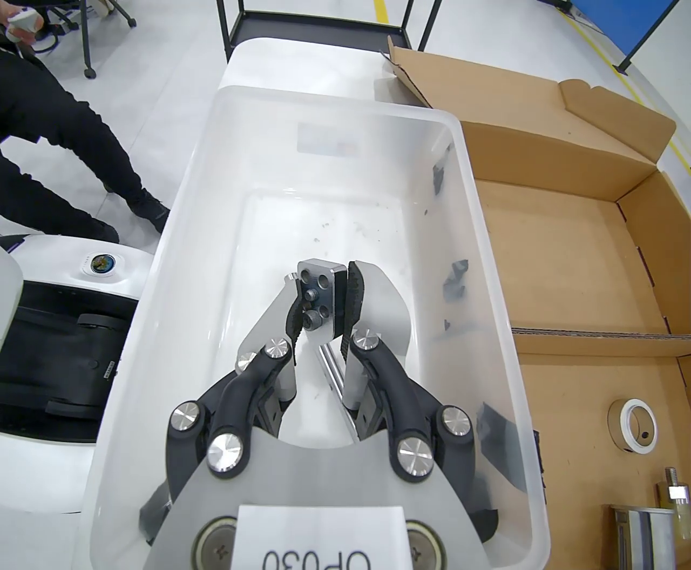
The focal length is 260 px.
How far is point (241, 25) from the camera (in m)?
1.013
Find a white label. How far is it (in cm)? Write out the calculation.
Position in the image: (321, 535)
Endpoints: (235, 537), (407, 537)
Size in the image = 407 - 235 = 172 px
True size ≈ 3.2 cm
Distance from the camera = focal length × true size / size in the image = 260 × 3.2 / 172 = 4.8 cm
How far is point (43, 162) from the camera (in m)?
1.075
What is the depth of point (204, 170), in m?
0.184
